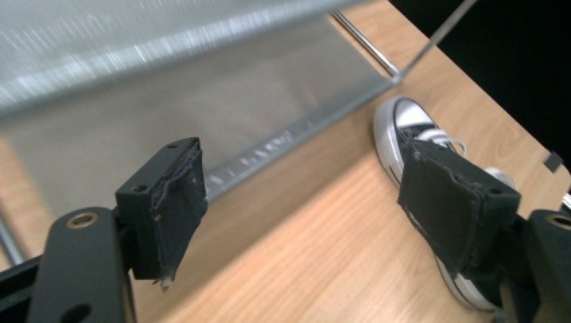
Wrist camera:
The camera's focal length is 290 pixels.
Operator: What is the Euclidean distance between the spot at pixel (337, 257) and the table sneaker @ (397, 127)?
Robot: Measured in 3D, the distance from the spot at pixel (337, 257) to the table sneaker @ (397, 127) is 16.6 cm.
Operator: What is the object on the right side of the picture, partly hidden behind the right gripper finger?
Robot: a canvas sneaker
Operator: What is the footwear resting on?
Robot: The footwear is resting on a light wooden surface.
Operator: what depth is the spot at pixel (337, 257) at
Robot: The estimated depth of the spot at pixel (337, 257) from the camera is 28.8 cm.
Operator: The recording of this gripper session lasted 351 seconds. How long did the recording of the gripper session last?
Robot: 351 seconds
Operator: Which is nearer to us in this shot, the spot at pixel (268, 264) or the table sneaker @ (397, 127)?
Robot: Between the spot at pixel (268, 264) and the table sneaker @ (397, 127), the one closer to the camera is the spot at pixel (268, 264).
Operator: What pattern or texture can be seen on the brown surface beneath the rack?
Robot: It has a streaky wood-grain pattern.
